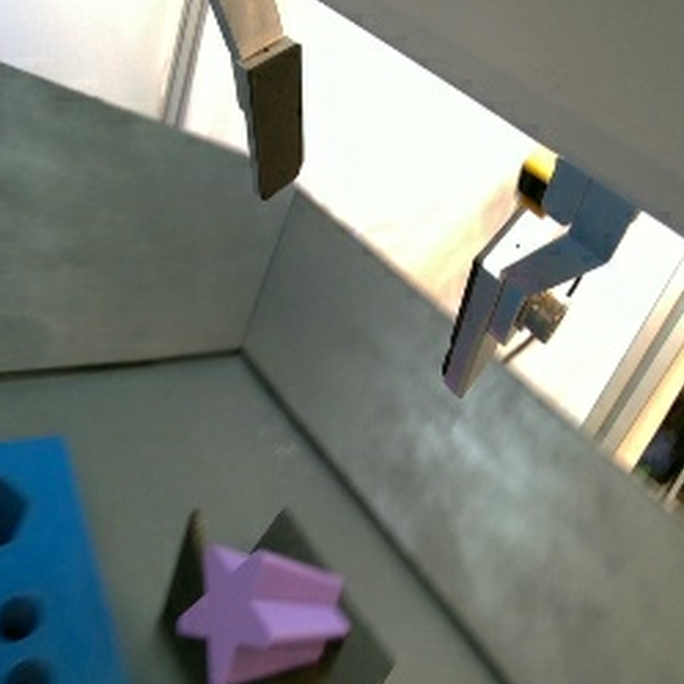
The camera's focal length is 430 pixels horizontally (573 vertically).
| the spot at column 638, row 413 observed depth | 0.472 metres |
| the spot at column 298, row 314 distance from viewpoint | 0.560 metres |
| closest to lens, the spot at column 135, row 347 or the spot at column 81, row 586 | the spot at column 81, row 586 |
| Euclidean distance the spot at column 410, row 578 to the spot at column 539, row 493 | 0.146 metres |
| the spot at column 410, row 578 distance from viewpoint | 0.415 metres |
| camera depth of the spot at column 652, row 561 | 0.399 metres |
